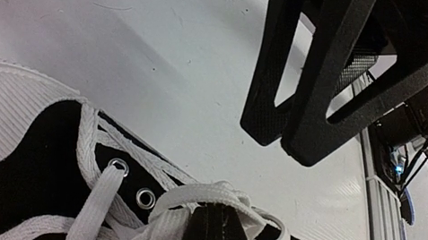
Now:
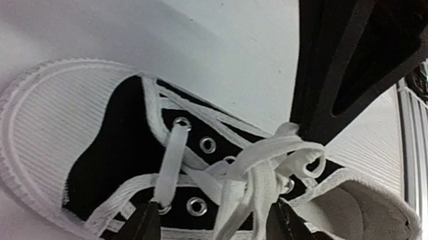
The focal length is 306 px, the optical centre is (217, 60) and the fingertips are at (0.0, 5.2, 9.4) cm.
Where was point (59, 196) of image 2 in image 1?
out of view
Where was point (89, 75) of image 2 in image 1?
[21, 83]
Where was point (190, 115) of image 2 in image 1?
[130, 159]
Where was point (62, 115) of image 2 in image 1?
out of view
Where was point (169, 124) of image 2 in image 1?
[101, 164]
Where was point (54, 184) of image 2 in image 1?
out of view
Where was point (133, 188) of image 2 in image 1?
[39, 228]
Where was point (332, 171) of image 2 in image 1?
out of view
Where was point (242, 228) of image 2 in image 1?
out of view
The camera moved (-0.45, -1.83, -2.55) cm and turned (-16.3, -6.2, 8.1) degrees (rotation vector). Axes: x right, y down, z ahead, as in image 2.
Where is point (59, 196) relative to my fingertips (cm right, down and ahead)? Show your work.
Same point in image 1: out of view, so can't triangulate
Depth ≈ 10.3 cm
Right of the camera ≈ -6.3 cm
Down from the camera ≈ 5.4 cm
From the fingertips = (right, down, depth) - fingertips = (-6.3, 5.4, 10.3) - (0.0, 5.2, 9.4) = (-6.3, 0.2, 0.9) cm
Between the fingers? no
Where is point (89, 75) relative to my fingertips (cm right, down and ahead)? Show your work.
Same point in image 1: (21, 83)
Lens distortion: too large to triangulate
Depth ≈ 13.5 cm
Right of the camera ≈ -6.0 cm
Down from the camera ≈ 0.7 cm
From the fingertips = (right, down, depth) - fingertips = (-6.0, 0.7, 13.5) - (0.0, 5.2, 9.4) = (-6.0, -4.5, 4.1) cm
Between the fingers? no
